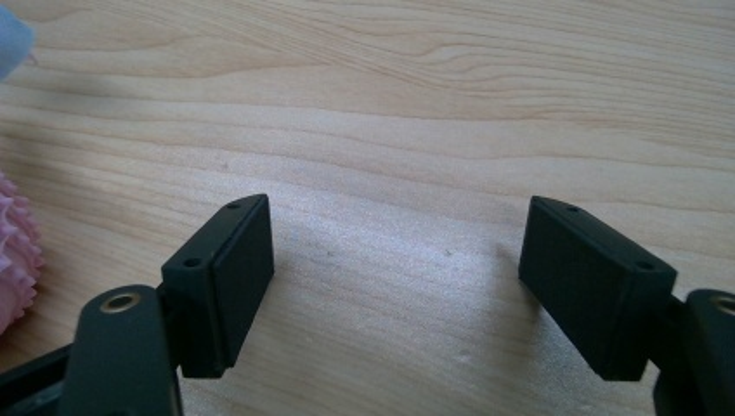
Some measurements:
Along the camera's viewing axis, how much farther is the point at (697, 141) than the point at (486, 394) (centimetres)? 3.7 cm.
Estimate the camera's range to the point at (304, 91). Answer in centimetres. 13.5 cm.
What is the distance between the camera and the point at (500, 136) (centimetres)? 12.6 cm.
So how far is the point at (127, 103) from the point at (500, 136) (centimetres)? 13.0 cm.
